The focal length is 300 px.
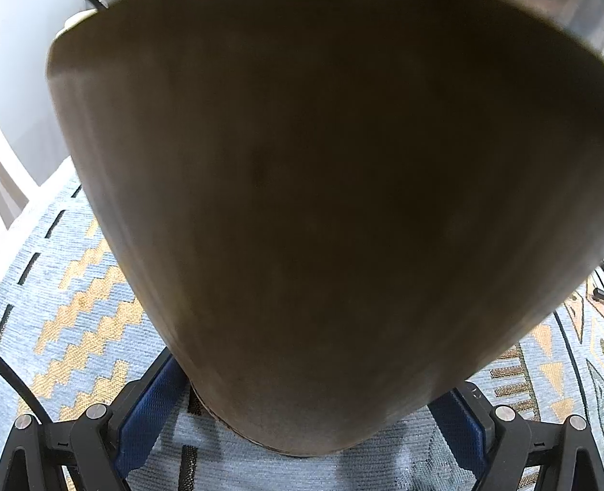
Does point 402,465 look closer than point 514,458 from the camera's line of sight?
No

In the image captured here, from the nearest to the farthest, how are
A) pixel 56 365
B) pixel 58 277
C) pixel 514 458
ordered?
pixel 514 458 < pixel 56 365 < pixel 58 277

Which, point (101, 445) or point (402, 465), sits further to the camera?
point (402, 465)

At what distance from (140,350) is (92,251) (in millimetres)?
76

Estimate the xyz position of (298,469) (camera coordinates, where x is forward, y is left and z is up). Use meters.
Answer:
(0.085, 0.001, -0.081)

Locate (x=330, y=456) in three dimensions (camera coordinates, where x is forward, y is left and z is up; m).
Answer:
(0.090, -0.011, -0.079)

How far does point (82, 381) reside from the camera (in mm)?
93

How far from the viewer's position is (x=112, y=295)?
0.126 m

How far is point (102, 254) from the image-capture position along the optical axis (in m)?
0.143

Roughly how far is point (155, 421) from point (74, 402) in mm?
55

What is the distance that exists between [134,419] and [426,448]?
0.109 metres

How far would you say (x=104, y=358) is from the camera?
0.103 m

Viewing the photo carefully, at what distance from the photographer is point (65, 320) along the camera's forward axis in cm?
11.0

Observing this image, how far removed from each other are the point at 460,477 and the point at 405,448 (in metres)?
0.032

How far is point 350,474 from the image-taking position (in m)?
0.085

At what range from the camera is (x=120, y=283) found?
132 millimetres

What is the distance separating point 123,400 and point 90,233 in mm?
129

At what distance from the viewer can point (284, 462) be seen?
8.6 centimetres

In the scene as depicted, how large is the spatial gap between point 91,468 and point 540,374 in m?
0.205

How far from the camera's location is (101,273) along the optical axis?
134 mm

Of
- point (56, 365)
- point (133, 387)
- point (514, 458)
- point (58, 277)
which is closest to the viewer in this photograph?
point (514, 458)

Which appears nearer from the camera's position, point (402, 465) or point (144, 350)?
point (402, 465)

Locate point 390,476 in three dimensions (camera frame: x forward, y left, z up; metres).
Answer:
(0.084, -0.035, -0.088)
